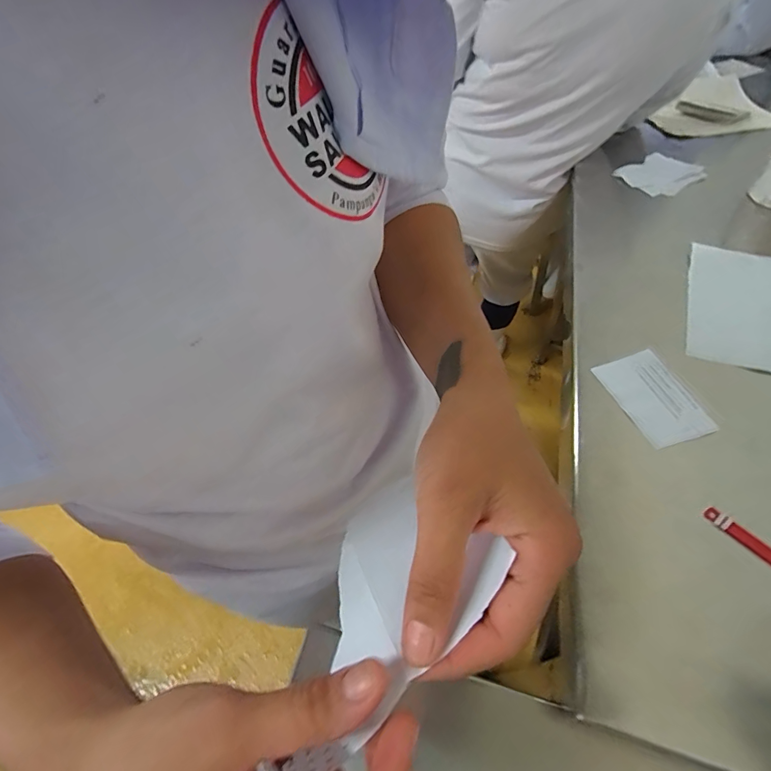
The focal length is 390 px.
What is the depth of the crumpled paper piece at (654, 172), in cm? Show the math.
Edges: (612, 173), (706, 176)
Physical size ≈ 16.2 cm
Size in pixels = √((706 − 612)² + (176 − 173)²) = 94 px
Distance from the camera = focal length × physical size / size in pixels = 390 × 16.2 / 94 = 67.2 cm
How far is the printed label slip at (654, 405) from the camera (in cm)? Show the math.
Edges: (591, 368), (717, 430)
Physical size ≈ 14.7 cm
Size in pixels = √((717 − 591)² + (430 − 368)²) = 140 px
Distance from the camera = focal length × physical size / size in pixels = 390 × 14.7 / 140 = 41.0 cm
